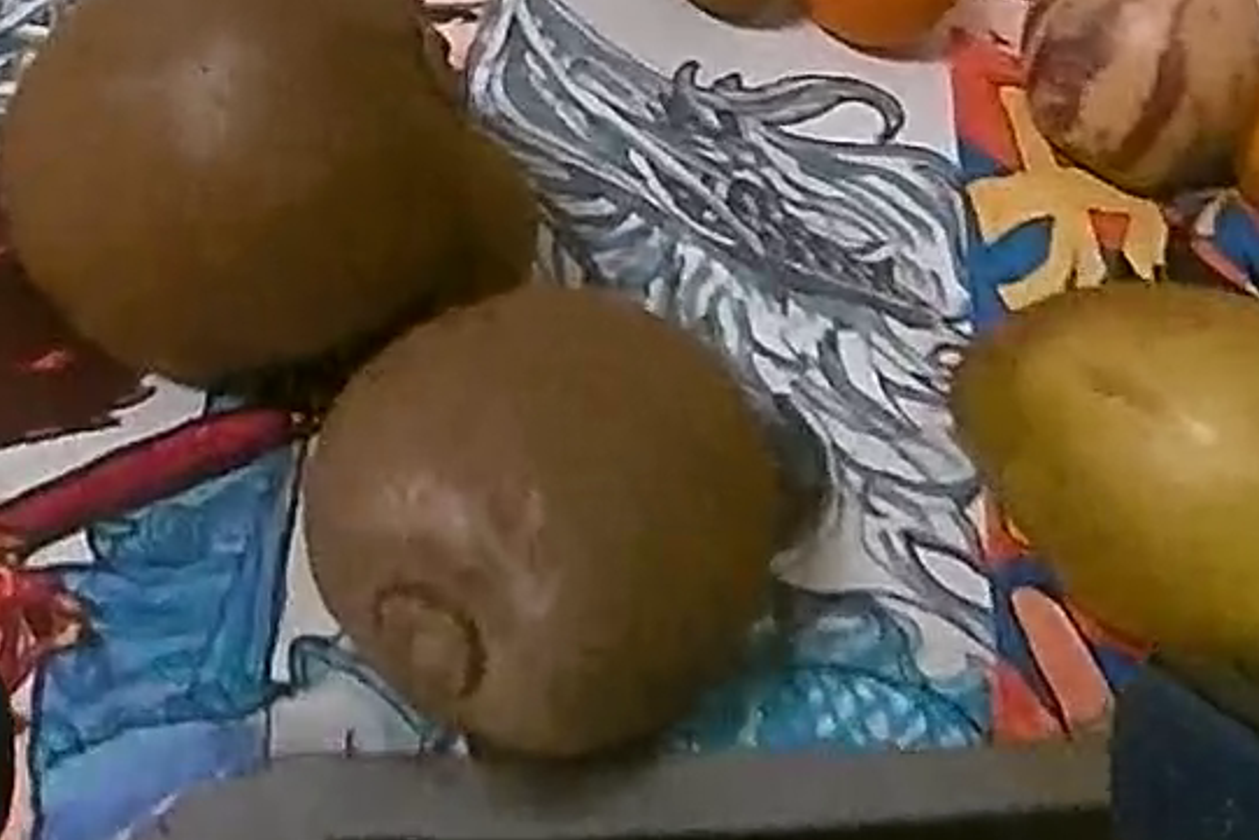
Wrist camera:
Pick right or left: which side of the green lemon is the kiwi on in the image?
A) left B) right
A
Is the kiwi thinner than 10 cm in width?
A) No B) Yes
B
